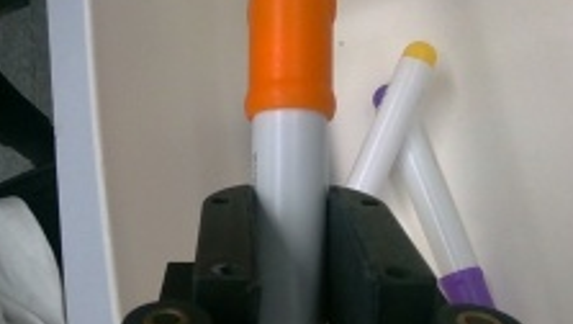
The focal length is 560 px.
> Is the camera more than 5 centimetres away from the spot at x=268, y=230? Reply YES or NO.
YES
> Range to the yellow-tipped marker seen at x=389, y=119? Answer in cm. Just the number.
25.9
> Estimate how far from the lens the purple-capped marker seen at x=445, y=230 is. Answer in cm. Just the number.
24.1
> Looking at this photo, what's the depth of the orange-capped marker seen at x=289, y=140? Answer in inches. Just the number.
4.0
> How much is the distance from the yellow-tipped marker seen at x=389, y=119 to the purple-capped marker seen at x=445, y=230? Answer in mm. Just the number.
55
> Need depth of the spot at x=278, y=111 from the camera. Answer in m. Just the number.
0.104
